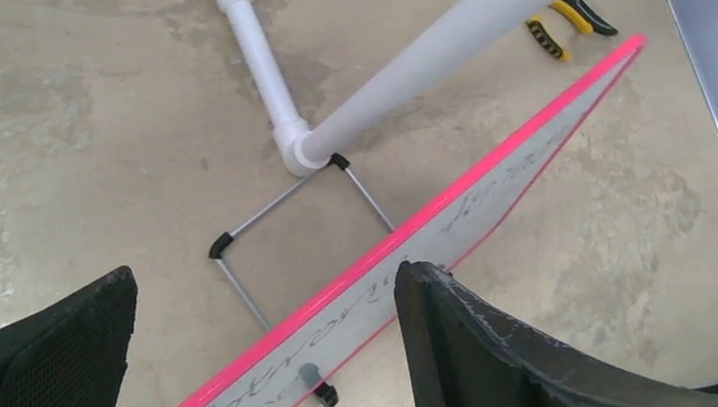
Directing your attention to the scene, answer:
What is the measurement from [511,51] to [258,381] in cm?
50.8

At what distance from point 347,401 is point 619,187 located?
394mm

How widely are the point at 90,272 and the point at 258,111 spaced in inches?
8.04

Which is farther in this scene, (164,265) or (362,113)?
(164,265)

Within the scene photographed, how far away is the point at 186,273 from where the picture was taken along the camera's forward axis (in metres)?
0.468

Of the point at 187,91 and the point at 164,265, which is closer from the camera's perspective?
the point at 164,265

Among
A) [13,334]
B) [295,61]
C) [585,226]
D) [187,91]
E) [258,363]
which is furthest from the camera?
[585,226]

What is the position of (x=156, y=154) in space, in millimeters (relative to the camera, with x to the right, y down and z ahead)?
(-178, -43, 474)

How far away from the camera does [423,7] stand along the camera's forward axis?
1.974 ft

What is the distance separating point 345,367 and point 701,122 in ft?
1.802

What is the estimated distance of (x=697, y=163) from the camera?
0.714m

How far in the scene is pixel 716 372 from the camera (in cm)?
67.0

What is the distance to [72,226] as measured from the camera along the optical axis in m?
0.440

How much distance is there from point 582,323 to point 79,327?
59.1 cm

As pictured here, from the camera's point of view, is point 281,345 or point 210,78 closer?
point 281,345

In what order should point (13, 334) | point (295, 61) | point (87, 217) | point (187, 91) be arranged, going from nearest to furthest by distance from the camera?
1. point (13, 334)
2. point (87, 217)
3. point (187, 91)
4. point (295, 61)

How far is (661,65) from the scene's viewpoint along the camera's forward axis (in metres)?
0.720

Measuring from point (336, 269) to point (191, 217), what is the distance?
0.139m

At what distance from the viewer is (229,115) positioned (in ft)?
1.653

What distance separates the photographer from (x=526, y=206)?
23.96 inches

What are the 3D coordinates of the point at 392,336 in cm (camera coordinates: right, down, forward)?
(2.9, 12.2, 52.9)

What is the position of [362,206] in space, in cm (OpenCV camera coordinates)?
(0.2, 0.2, 53.9)

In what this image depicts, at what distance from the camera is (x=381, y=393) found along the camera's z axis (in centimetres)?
51.7
